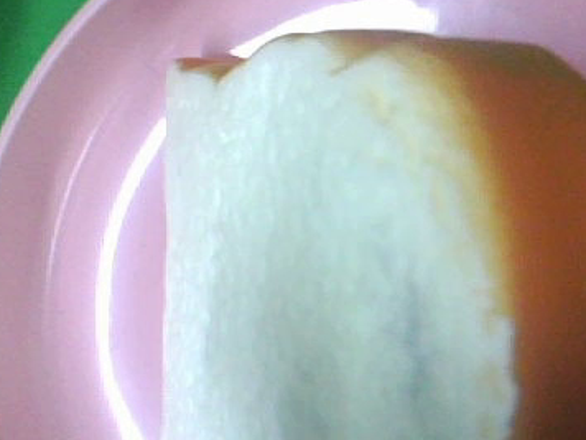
Going straight from the surface at (69, 252) to the surface at (32, 45) covers 6cm.
The surface at (9, 369) lies at roughly 21cm from the camera.
Measured point to point, the surface at (9, 369) and the surface at (226, 30) are 10cm apart.
